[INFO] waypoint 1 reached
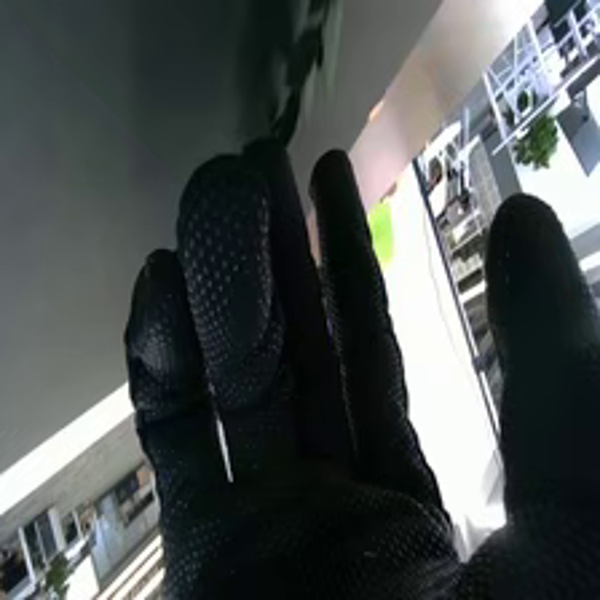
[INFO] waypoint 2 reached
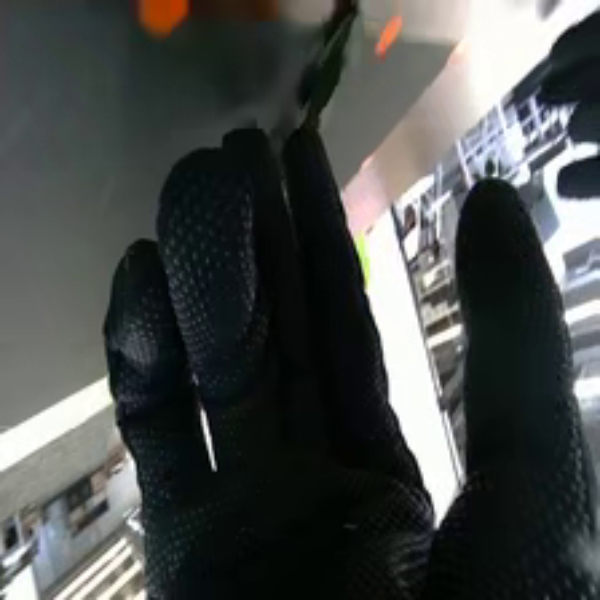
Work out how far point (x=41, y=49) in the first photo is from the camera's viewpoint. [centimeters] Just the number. 7.4
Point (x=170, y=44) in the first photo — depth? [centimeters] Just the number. 9.2
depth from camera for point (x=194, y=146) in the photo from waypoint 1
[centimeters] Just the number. 12.8
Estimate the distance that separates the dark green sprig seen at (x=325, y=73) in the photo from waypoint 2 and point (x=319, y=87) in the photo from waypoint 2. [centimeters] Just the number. 0.5
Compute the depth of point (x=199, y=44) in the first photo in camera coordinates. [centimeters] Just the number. 9.9
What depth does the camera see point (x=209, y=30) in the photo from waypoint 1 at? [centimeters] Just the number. 9.8
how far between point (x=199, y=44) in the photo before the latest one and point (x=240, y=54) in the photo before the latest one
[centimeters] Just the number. 1.7
